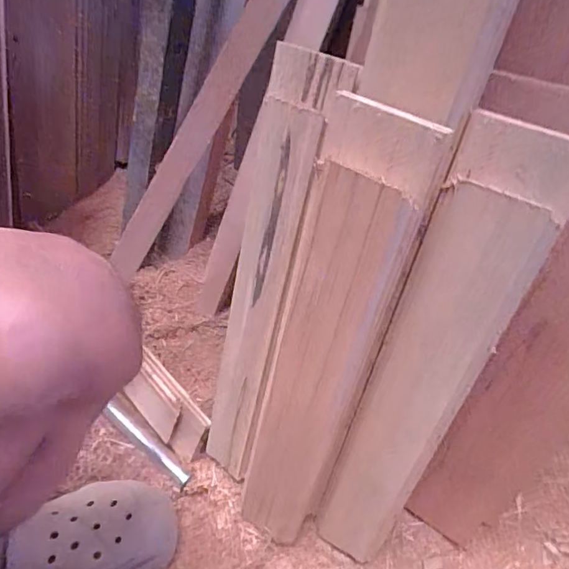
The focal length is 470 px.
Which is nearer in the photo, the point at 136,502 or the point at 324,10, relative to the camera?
the point at 136,502

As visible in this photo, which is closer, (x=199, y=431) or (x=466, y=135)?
(x=466, y=135)

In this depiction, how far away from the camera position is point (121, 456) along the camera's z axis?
1.962ft

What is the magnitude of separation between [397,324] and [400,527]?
0.289 m

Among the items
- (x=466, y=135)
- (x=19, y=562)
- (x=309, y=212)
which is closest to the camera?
(x=466, y=135)

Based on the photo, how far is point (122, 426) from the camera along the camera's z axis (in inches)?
24.54

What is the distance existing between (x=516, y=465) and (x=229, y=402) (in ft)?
0.971

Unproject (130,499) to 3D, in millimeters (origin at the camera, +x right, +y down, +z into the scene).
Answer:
(-168, 235, 507)

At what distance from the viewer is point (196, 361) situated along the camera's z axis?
0.665 metres

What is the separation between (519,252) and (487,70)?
0.107 m

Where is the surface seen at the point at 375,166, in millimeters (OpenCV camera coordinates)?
(56, -72, 290)

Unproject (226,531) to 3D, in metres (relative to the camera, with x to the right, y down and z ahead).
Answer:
(-0.066, 0.281, 0.519)

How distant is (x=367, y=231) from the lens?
0.295 meters

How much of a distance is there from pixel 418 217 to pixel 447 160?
0.042m

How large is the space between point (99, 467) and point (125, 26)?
592 mm

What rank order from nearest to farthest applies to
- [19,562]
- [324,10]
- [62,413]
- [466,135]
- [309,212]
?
[62,413] < [466,135] < [309,212] < [19,562] < [324,10]

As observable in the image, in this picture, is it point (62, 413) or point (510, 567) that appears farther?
point (510, 567)

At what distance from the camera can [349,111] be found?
0.284 meters

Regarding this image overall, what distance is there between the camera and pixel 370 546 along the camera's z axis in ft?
1.548

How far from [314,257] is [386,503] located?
260mm

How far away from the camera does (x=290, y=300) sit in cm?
36.6

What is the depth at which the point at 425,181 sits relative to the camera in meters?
0.276

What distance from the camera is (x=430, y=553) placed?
487mm
